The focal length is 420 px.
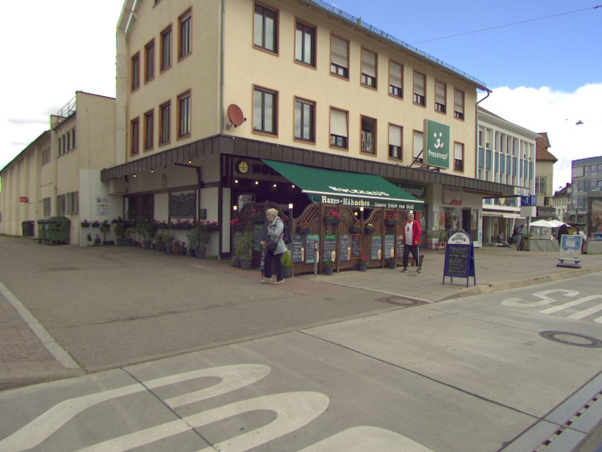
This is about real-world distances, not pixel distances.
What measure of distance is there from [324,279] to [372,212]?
3.53 metres

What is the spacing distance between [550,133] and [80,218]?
161 feet

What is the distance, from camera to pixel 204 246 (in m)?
14.2

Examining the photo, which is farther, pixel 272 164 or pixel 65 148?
pixel 65 148

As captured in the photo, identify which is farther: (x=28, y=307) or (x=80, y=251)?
(x=80, y=251)

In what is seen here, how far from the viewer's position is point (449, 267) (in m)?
10.0

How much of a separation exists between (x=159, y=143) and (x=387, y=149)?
10638 mm

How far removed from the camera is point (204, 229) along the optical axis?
14.5 m

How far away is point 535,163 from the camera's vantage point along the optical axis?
3990 centimetres

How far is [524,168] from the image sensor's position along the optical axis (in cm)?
3829

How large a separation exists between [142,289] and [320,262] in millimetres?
4919

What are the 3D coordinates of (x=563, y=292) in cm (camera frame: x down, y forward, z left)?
(151, 1017, -620)

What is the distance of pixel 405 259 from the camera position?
12663 mm

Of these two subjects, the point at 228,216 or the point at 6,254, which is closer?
the point at 228,216

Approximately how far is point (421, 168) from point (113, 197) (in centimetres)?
1482

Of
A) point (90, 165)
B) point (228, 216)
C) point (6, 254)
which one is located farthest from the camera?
point (90, 165)

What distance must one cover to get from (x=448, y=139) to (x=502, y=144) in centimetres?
2176

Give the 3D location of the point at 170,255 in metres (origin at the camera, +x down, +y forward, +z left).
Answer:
(1.02, 14.88, 4.71)

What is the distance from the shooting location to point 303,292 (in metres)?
8.66

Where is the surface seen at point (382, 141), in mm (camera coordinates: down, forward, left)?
(-3852, 20146, -3884)

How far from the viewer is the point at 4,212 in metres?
42.5

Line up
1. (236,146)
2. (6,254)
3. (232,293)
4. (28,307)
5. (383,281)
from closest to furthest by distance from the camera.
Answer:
(28,307)
(232,293)
(383,281)
(236,146)
(6,254)

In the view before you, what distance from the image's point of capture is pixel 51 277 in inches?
379
